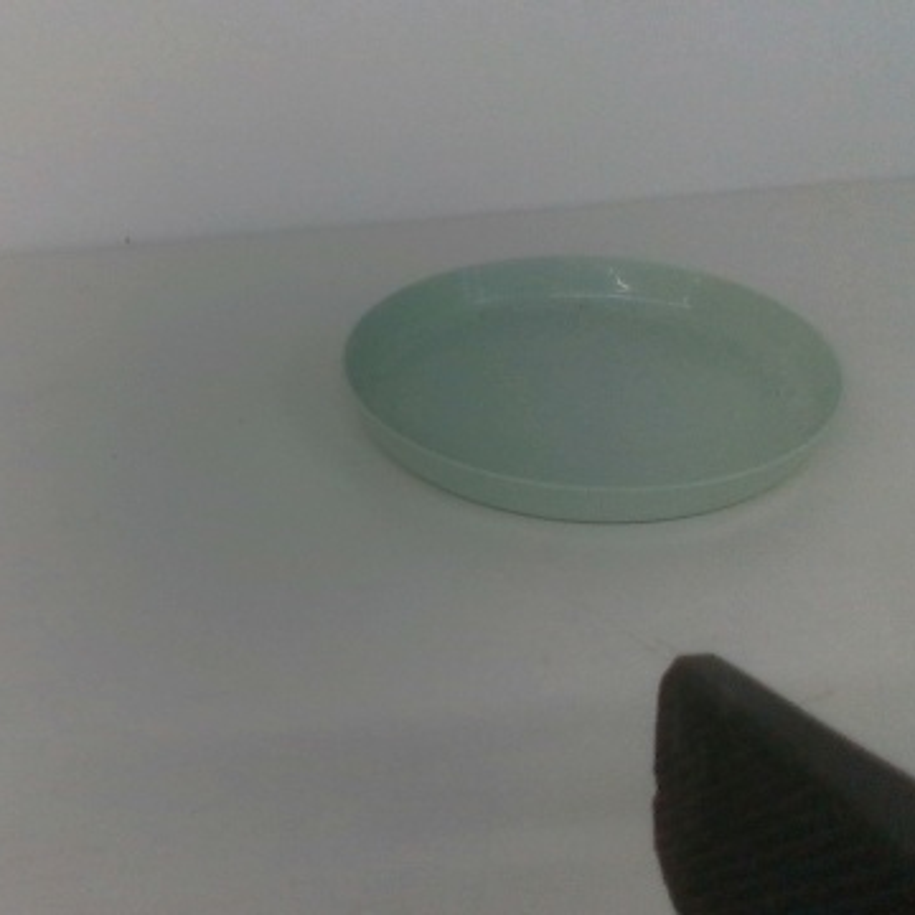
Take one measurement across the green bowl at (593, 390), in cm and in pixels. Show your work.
Real span ≈ 18.4 cm
Opposite edges: (352, 388), (840, 388)
Span in pixels = 840 - 352 = 488 px
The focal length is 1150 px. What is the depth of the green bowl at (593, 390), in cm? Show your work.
Distance from the camera = focal length × real span / span in pixels = 1150 × 18.4 / 488 = 43.4 cm
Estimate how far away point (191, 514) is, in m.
0.412
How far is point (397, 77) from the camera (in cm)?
58.9
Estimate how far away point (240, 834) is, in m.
0.291
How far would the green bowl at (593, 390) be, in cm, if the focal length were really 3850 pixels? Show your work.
Distance from the camera = focal length × real span / span in pixels = 3850 × 18.4 / 488 = 145.2 cm
